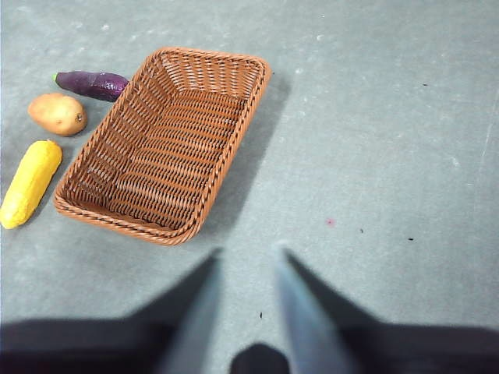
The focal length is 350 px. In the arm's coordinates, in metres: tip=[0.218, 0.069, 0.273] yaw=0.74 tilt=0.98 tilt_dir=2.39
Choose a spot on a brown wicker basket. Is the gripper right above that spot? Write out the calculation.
Brown wicker basket: pixel (144, 178)
Spot straight below the gripper: (286, 361)
Offset right in the picture ≈ -0.178 m
Offset up in the picture ≈ 0.219 m
Picture right, in the arm's axes = (cos(yaw), sin(yaw)) = (cos(0.74), sin(0.74)) = (0.738, 0.674)
Picture up, in the arm's axes = (-sin(yaw), cos(yaw)) = (-0.674, 0.738)
Move = offset right × picture right + offset up × picture up = -0.178 × (0.738, 0.674) + 0.219 × (-0.674, 0.738) = (-0.279, 0.042) m
New position = tip + move = (0.218, 0.069) + (-0.279, 0.042) = (-0.061, 0.111) m
Distance to move = √((-0.279)² + 0.042²) = 0.282 m
Lined up (within 0.02 m)? 0.282 ≥ 0.02, so no
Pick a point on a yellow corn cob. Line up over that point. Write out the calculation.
Yellow corn cob: pixel (42, 159)
Spot straight below the gripper: (286, 361)
Offset right in the picture ≈ -0.313 m
Offset up in the picture ≈ 0.243 m
Picture right, in the arm's axes = (cos(yaw), sin(yaw)) = (cos(0.74), sin(0.74)) = (0.738, 0.674)
Picture up, in the arm's axes = (-sin(yaw), cos(yaw)) = (-0.674, 0.738)
Move = offset right × picture right + offset up × picture up = -0.313 × (0.738, 0.674) + 0.243 × (-0.674, 0.738) = (-0.395, -0.032) m
New position = tip + move = (0.218, 0.069) + (-0.395, -0.032) = (-0.177, 0.037) m
Distance to move = √((-0.395)² + (-0.032)²) = 0.396 m
Lined up already (within 0.02 m)? 0.396 ≥ 0.02, so no
